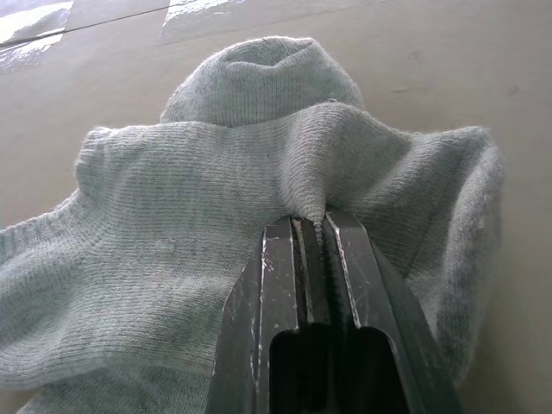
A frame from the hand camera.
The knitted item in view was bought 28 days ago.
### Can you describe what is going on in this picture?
A dark gripper with worn edges reaches in from the bottom and pinches a fold of grey knitted fabric. The fabric lies bunched and folded on a plain, flat surface. Shiny patches that look like clear tape are visible on the surface near the top left.

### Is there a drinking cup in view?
No, there isn't one.

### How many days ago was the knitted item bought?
It was bought 28 days ago.

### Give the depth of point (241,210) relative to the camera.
about 3.9 inches

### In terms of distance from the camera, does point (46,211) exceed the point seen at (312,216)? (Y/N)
Y

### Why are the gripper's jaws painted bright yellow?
They aren't yellow; the jaws are black or dark grey.

